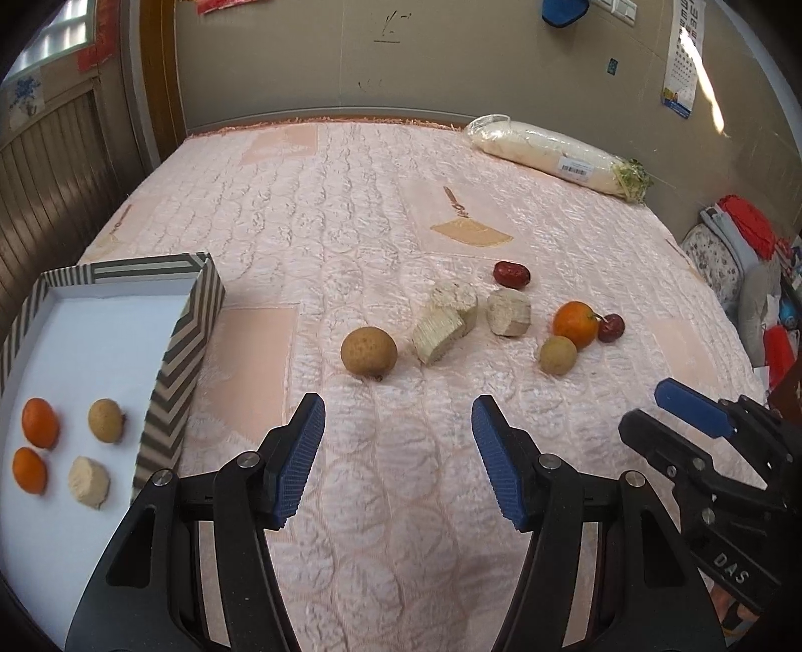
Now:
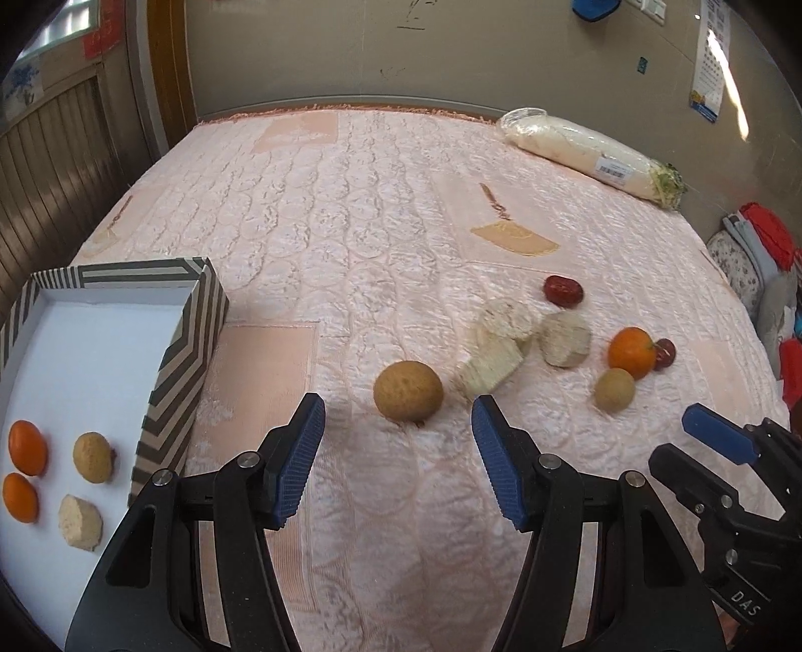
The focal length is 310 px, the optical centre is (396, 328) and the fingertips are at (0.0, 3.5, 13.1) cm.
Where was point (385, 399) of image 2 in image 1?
[349, 355]
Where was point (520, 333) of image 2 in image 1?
[463, 305]
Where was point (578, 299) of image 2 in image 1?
[525, 280]
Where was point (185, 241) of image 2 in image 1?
[184, 243]
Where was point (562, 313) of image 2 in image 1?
[505, 290]
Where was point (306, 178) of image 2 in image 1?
[289, 187]
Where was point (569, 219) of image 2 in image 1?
[525, 215]
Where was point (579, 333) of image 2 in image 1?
[517, 305]
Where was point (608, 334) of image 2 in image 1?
[554, 310]
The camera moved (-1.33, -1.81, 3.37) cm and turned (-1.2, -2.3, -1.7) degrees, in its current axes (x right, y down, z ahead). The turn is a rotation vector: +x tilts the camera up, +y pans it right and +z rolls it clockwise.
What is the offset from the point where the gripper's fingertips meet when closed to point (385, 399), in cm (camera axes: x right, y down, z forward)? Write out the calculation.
Match in image 1: (349, 355)
Lens distortion: small
Without the rotation = (349, 355) rotated by (1.2, 2.3, 1.7) degrees = (361, 347)
Shift in y = 347 − 399 = -52 px
Pixels from centre = 347 − 328 = 19 px
Depth = (focal length × move down − pixels from centre × move ahead) / shift = (310 × (-1.81) − 19 × 3.37) / (-52) = (-561.1 − 64.03) / (-52) = -625.13 / (-52) = 12.0 cm
Right of the camera = (x − centre x) × depth / focal length = (385 − 396) × 12.0 / 310 = -0.4 cm
Down from the camera = (y − centre y) × depth / focal length = (399 − 328) × 12.0 / 310 = 2.7 cm
Offset = (right, down, depth) − fingertips = (-0.4, 2.7, 12.0) − (0.0, 3.5, 13.1) = (-0.4, -0.8, -1.1) cm
Would the fingertips close on that exact spot? yes
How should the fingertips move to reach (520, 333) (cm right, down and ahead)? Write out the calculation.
Match in image 1: (463, 305)
Lens distortion: too large to triangulate
Depth ≈ 14.1 cm
Right of the camera ≈ 6.0 cm
Down from the camera ≈ 0.3 cm
Offset = (right, down, depth) − fingertips = (6.0, 0.3, 14.1) − (0.0, 3.5, 13.1) = (6.0, -3.2, 1.0) cm
Would the fingertips close on that exact spot? no
